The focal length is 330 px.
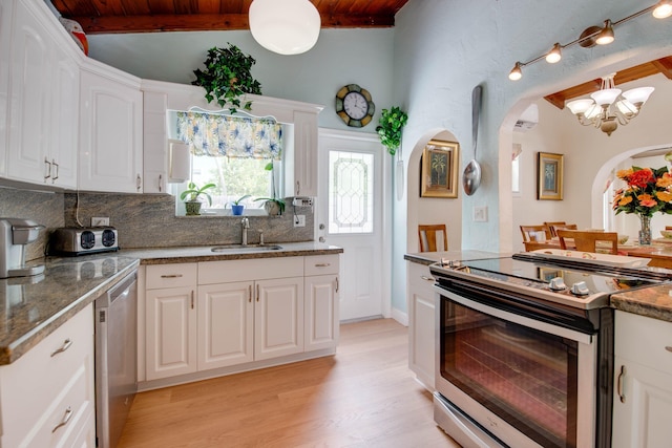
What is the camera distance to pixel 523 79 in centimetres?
210

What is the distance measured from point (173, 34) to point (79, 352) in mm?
2659

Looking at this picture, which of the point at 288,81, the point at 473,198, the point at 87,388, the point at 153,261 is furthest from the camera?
the point at 288,81

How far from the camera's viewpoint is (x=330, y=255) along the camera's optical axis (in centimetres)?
264

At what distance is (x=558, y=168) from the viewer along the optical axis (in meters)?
4.88

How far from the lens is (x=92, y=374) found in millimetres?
1361

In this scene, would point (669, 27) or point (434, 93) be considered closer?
point (669, 27)

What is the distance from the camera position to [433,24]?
118 inches

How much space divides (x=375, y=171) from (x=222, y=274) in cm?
208

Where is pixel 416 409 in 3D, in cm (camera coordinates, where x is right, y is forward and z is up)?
(49, 199, -113)

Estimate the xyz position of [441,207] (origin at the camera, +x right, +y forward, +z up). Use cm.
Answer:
(131, 406, 21)

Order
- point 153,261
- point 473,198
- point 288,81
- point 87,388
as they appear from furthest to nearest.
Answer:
point 288,81 > point 473,198 > point 153,261 > point 87,388

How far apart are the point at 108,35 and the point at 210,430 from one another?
301 centimetres

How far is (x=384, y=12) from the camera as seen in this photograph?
3533mm

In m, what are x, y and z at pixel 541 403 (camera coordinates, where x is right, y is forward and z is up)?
(0.82, 1.30, -0.71)

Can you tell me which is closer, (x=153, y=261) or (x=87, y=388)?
(x=87, y=388)

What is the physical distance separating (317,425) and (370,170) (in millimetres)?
2556

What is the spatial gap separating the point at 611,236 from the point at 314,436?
2.53 m

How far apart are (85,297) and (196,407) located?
1207 millimetres

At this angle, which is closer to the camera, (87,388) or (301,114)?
(87,388)

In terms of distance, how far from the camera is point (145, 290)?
211 centimetres

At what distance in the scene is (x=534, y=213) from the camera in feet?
15.5

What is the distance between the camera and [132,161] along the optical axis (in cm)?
232
